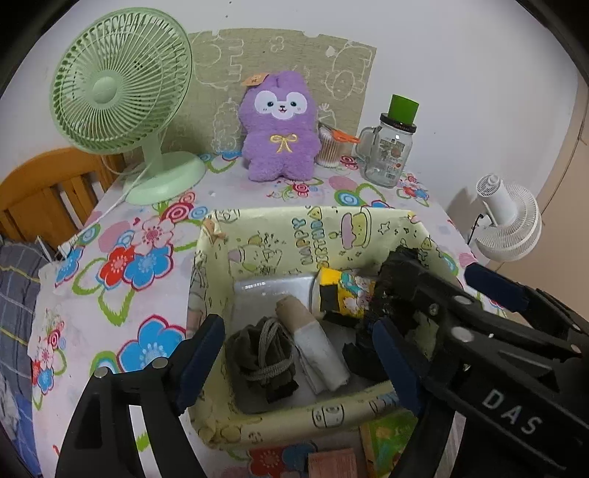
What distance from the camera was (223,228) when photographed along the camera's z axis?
6.79 inches

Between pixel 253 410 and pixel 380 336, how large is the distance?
4.67 inches

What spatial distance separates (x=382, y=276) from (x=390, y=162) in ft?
0.970

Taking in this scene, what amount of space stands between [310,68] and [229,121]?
200mm

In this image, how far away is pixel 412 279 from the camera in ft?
0.332

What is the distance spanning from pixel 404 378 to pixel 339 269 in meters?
0.169

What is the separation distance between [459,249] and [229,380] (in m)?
0.396

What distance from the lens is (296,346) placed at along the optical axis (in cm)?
18.5

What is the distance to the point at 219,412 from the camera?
0.093 m

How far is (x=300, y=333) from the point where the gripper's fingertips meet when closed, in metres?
0.063

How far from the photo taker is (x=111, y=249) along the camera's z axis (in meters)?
0.243

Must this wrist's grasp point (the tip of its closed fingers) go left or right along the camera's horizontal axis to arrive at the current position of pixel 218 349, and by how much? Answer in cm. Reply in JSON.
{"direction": "left", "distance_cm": 3.8}

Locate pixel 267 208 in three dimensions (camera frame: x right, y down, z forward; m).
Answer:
(-0.023, -0.038, 0.173)

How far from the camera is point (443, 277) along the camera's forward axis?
160 millimetres

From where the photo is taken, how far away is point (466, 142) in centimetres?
46.7

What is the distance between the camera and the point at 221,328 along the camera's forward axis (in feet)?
0.342

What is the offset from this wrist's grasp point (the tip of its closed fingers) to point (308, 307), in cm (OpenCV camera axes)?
(1.1, 1.6, 9.2)

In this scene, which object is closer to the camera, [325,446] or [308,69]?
[325,446]

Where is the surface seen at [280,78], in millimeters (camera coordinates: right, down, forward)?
(-30, -329, 320)

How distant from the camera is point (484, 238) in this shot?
0.535 metres

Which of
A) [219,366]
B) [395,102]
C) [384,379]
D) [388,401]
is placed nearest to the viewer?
[388,401]

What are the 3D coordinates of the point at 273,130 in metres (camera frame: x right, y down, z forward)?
(-0.038, -0.205, 0.324)

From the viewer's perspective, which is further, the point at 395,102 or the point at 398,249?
the point at 395,102

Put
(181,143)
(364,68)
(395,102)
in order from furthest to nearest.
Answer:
(181,143) > (364,68) > (395,102)

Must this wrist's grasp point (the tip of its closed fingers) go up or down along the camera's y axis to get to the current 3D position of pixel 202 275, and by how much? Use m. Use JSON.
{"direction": "up", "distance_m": 0.024}

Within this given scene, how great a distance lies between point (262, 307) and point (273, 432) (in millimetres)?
142

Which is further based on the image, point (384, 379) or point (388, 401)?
point (384, 379)
